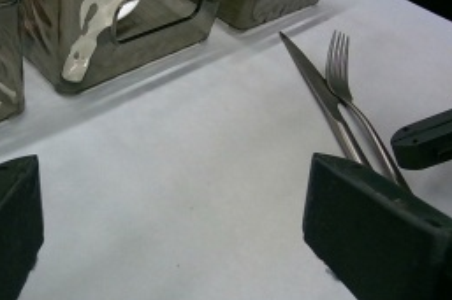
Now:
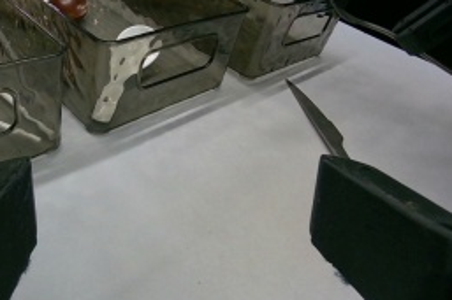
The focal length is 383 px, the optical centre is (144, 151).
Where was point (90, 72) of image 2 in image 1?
[56, 24]
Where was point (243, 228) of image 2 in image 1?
[229, 202]
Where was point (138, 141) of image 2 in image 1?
[114, 103]
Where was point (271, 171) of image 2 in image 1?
[261, 136]
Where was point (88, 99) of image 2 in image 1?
[56, 55]
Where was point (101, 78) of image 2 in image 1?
[69, 30]
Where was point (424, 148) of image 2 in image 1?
[423, 109]
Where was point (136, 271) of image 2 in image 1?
[109, 254]
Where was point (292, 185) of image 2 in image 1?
[283, 152]
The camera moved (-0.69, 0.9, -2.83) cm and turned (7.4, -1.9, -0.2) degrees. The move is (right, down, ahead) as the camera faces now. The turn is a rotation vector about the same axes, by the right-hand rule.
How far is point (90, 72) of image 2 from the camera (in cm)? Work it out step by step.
Match in image 1: (56, 24)
Lens distortion: small
With the camera's turn undone = (56, 24) rotated by (-7.4, 1.9, 0.2) degrees = (72, 77)
Disparity in x = 72 - 90 = -18 px
Pixels from centre = 72 - 144 = -72 px
Depth = (focal length * move right - pixels from centre * move ahead) / disparity = (383 * (-0.69) - (-72) * (-2.83)) / (-18) = (-264.27 - 203.76) / (-18) = -468.03 / (-18) = 26.0 cm
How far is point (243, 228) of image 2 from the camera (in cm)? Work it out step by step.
Match in image 1: (229, 202)
Lens distortion: small
With the camera's turn undone = (229, 202) rotated by (-7.4, 1.9, 0.2) degrees = (245, 254)
Disparity in y = 254 - 228 = 26 px
Pixels from centre = 254 - 151 = 103 px
Depth = (focal length * move down - pixels from centre * move ahead) / disparity = (383 * 0.9 - 103 * (-2.83)) / 26 = (344.7 - (-291.49)) / 26 = 636.19 / 26 = 24.5 cm
